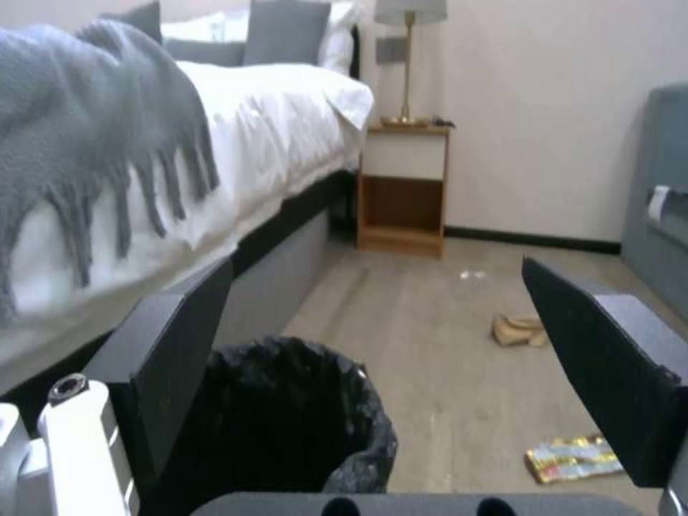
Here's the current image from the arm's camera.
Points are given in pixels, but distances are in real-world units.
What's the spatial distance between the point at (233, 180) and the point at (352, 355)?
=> 0.49 meters
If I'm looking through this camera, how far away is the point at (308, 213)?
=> 1.30 meters
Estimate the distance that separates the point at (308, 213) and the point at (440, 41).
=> 1.01 meters
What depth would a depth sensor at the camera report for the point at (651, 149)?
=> 1.43 meters
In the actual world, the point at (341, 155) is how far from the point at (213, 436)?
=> 1.08 meters
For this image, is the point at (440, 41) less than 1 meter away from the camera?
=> no
